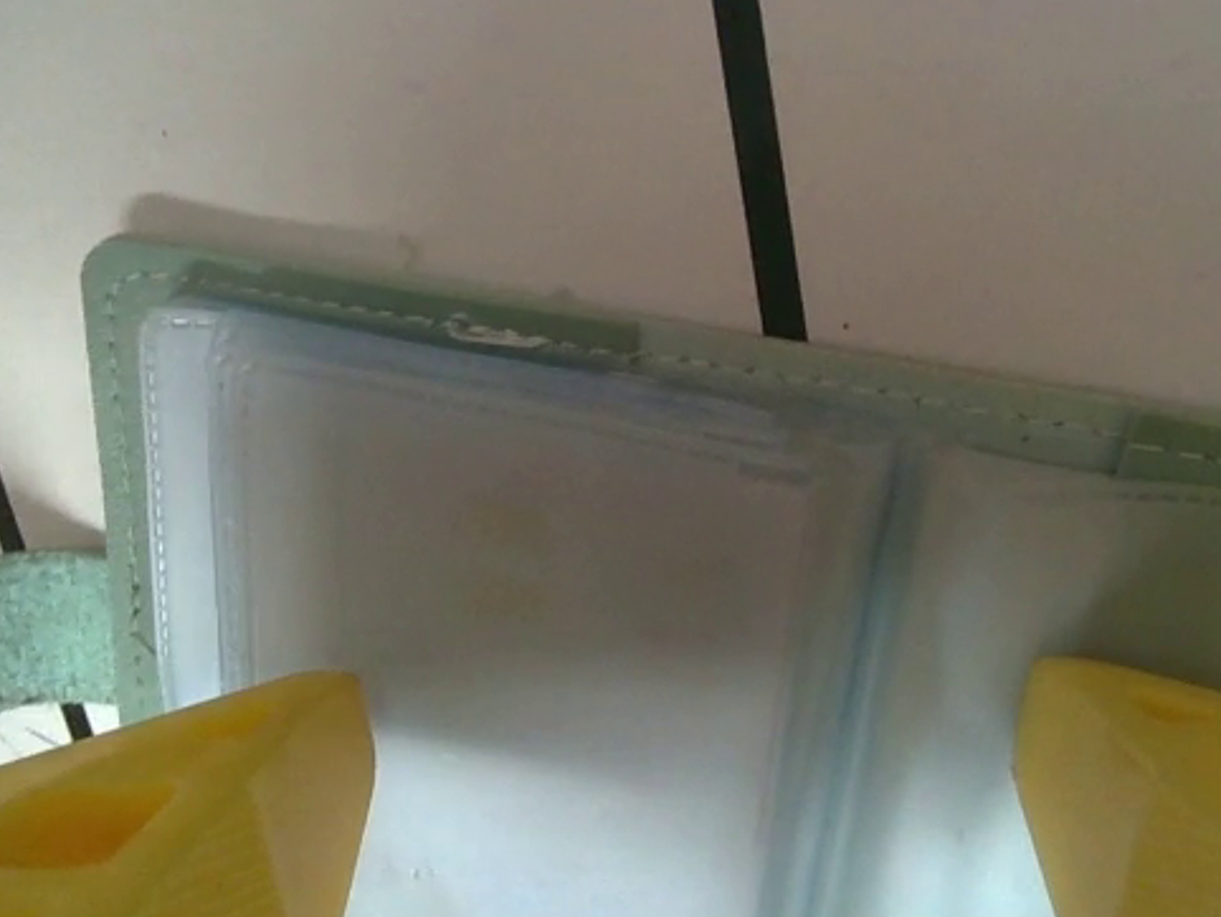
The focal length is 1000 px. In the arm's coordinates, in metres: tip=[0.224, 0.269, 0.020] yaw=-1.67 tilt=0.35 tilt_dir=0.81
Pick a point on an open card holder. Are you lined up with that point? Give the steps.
Open card holder: at (523, 571)
Spot straight below the gripper: (699, 712)
Offset right in the image: about -0.017 m
Offset up in the image: about 0.013 m
Image right, in the arm's axes = (cos(yaw), sin(yaw)) = (cos(-1.67), sin(-1.67)) = (-0.099, -0.995)
Image up, in the arm's axes = (-sin(yaw), cos(yaw)) = (0.995, -0.099)
Move = offset right * image right + offset up * image up = -0.017 * (-0.099, -0.995) + 0.013 * (0.995, -0.099) = (0.015, 0.016) m
Target = tip + move = (0.224, 0.269) + (0.015, 0.016) = (0.239, 0.285) m
Length of the move = sqrt(0.015^2 + 0.016^2) = 0.022 m
Lined up (within 0.02 m)? 0.022 >= 0.02, so no
